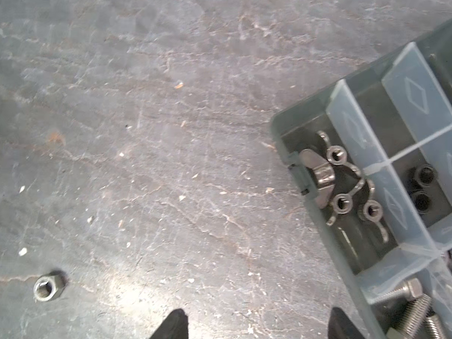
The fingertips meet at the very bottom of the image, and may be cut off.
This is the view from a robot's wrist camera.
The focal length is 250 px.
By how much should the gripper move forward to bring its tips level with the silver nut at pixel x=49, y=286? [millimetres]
116 millimetres along the approach axis.
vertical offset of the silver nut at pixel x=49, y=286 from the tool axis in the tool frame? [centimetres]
The gripper should go 10.5 centimetres down.
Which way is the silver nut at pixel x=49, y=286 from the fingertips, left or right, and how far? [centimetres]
Probably 20.1 centimetres left.
